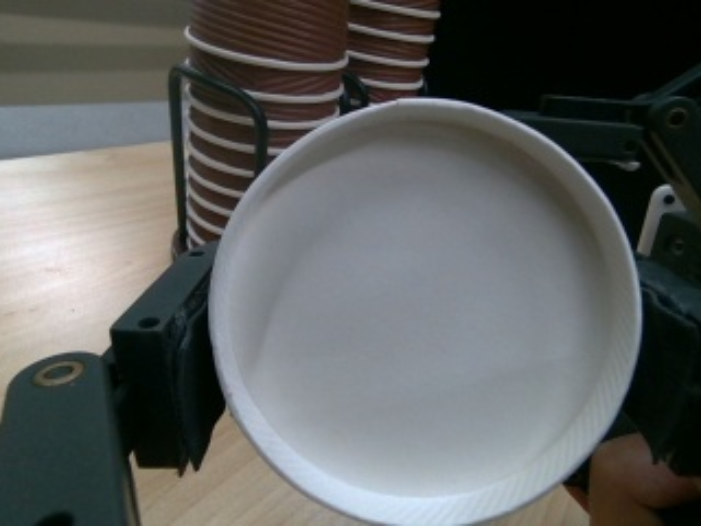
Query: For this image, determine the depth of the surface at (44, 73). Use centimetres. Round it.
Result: 134 cm
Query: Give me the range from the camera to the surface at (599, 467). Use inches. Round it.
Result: 5 in
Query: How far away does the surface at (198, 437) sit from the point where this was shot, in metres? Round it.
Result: 0.08 m
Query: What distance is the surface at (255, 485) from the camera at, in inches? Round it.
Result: 8 in
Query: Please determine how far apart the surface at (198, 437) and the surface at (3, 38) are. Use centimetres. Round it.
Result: 157 cm
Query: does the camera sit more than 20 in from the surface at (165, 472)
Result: no
